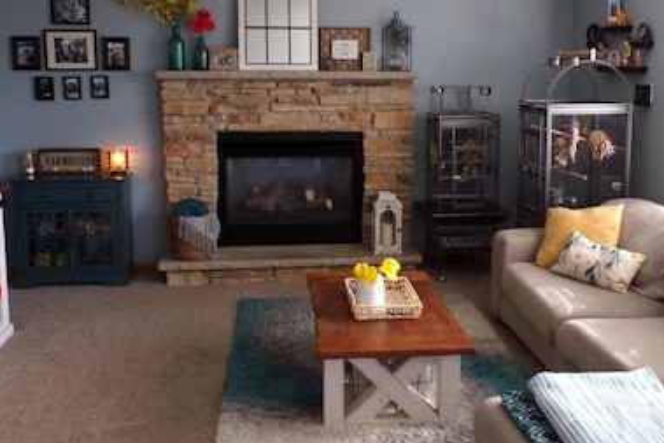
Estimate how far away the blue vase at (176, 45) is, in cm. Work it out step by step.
Opposite edges: (176, 24), (176, 71)
Actual size ≈ 32.4 cm
Size in pixels = 71 − 24 = 47 px
Focal length ≈ 760 px
Depth = focal length × actual size ÷ size in pixels = 760 × 32.4 ÷ 47 = 523.9 cm
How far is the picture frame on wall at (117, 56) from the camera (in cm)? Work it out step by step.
Opposite edges: (115, 36), (115, 71)
Actual size ≈ 24.3 cm
Size in pixels = 71 − 36 = 35 px
Depth = focal length × actual size ÷ size in pixels = 760 × 24.3 ÷ 35 = 527.7 cm
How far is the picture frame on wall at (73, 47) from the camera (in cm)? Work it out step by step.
Opposite edges: (43, 50), (96, 50)
Actual size ≈ 37.1 cm
Size in pixels = 96 − 43 = 53 px
Depth = focal length × actual size ÷ size in pixels = 760 × 37.1 ÷ 53 = 532.0 cm
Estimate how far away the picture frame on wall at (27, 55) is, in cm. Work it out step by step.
Opposite edges: (25, 35), (25, 71)
Actual size ≈ 24.7 cm
Size in pixels = 71 − 35 = 36 px
Depth = focal length × actual size ÷ size in pixels = 760 × 24.7 ÷ 36 = 521.4 cm
